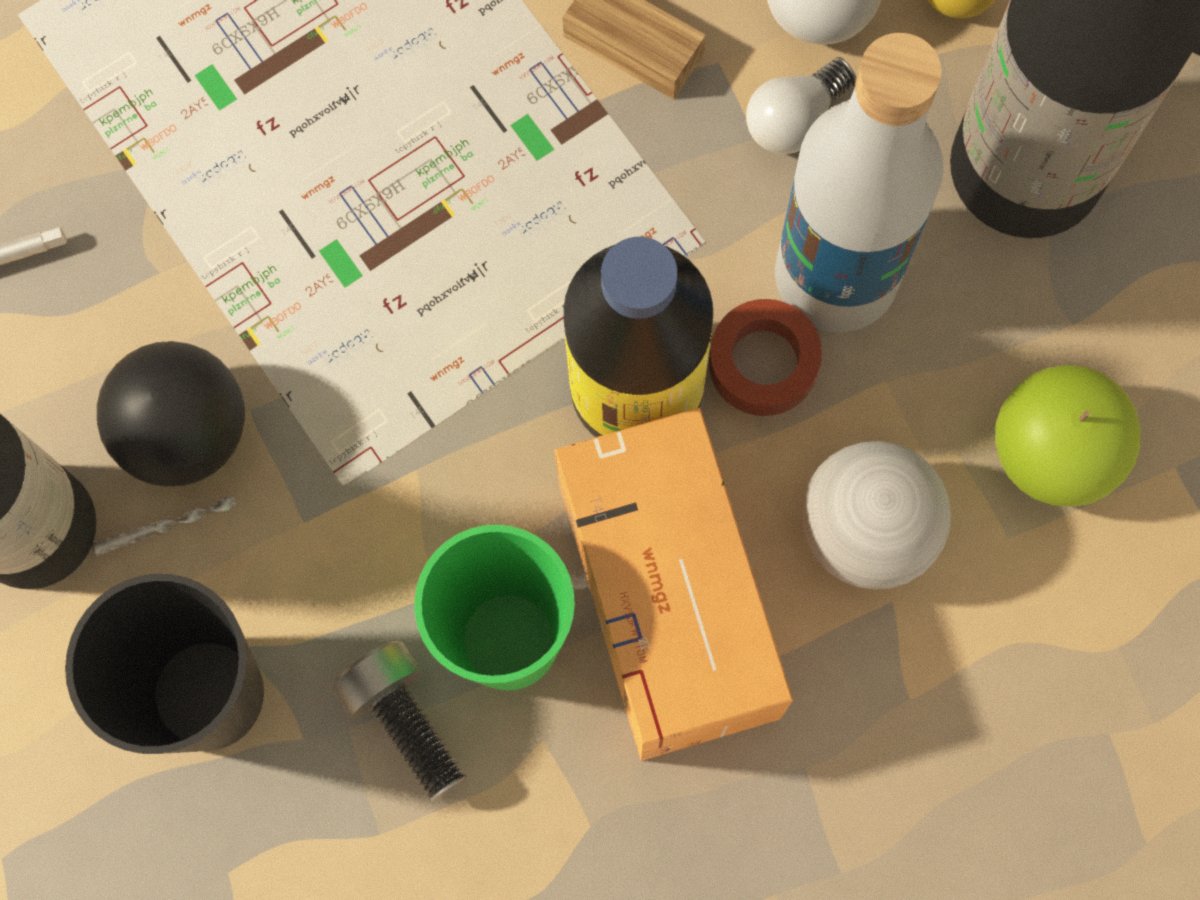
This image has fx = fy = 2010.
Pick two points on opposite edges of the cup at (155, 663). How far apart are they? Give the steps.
Actual size ≈ 7.7 cm
Edges: (65, 669), (253, 658)
Size in the image = √((253 − 65)² + (669 − 658)²) = 188 px
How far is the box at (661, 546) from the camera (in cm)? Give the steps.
Actual size ≈ 14.0 cm
Edges: (627, 429), (719, 737)
Size in the image = √((719 − 627)² + (737 − 429)²) = 321 px
Distance = focal length × actual size / size in the image = 2010 × 14.0 / 321 = 87.7 cm
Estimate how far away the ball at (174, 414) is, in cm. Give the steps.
Actual size ≈ 6.5 cm
Edges: (97, 414), (244, 414)
Size in the image = 244 − 97 = 147 px
Distance = focal length × actual size / size in the image = 2010 × 6.5 / 147 = 88.9 cm
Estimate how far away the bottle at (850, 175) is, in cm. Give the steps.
Actual size ≈ 5.8 cm
Edges: (799, 154), (930, 208)
Size in the image = √((930 − 799)² + (208 − 154)²) = 142 px
Distance = focal length × actual size / size in the image = 2010 × 5.8 / 142 = 82.1 cm
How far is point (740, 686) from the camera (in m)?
0.847
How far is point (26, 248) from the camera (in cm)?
96.3
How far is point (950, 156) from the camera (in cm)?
98.3
